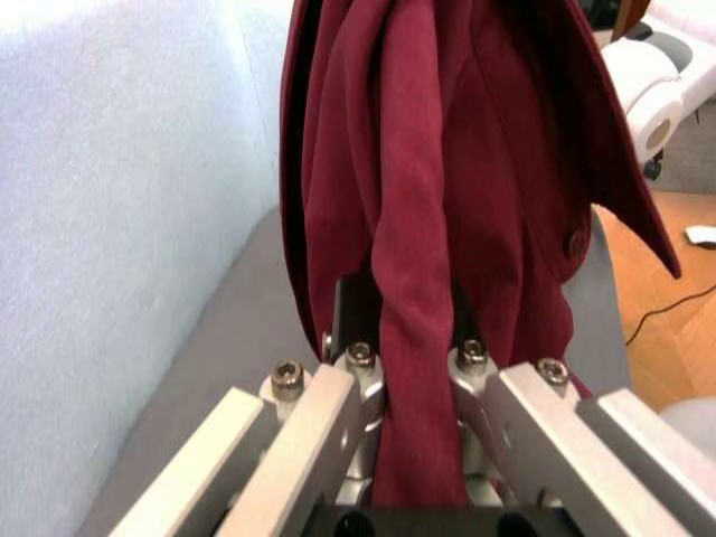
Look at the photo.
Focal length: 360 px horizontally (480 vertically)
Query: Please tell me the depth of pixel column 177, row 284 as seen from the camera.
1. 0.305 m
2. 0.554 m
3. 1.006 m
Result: 2. 0.554 m
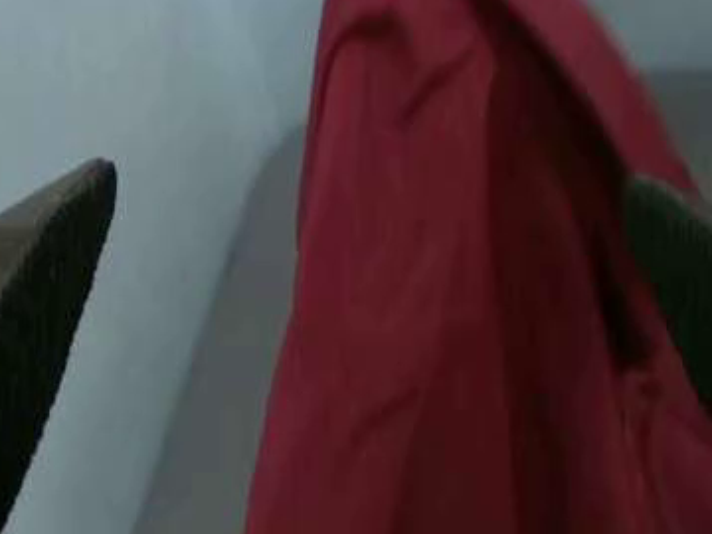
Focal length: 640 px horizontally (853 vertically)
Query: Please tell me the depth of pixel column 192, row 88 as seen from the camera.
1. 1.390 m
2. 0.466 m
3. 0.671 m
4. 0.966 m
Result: 3. 0.671 m
